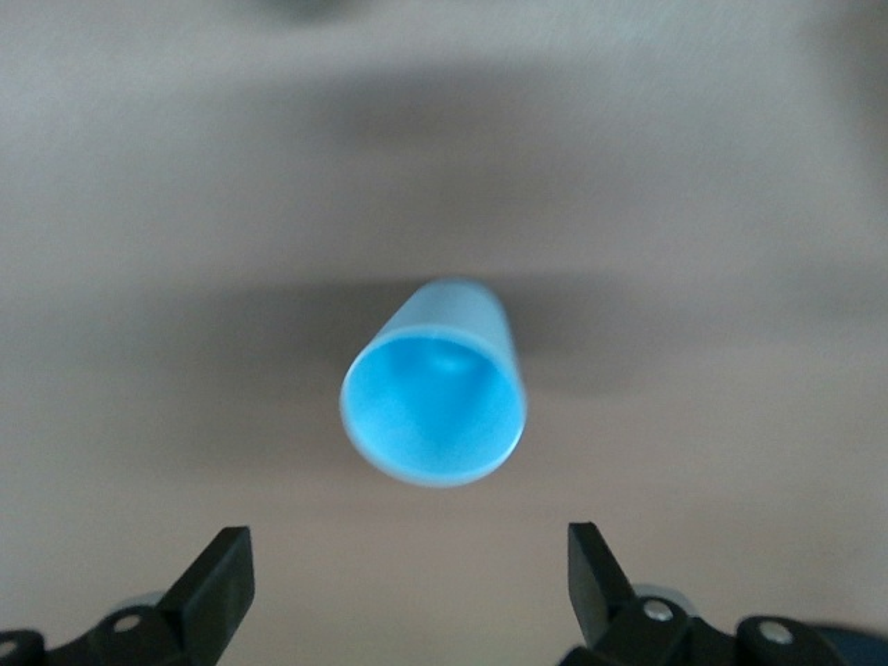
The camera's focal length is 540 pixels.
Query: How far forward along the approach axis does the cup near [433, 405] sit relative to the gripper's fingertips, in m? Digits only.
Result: 0.119
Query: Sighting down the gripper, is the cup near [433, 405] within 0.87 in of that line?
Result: yes
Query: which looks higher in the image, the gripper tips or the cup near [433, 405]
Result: the cup near [433, 405]
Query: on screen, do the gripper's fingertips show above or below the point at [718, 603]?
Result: above
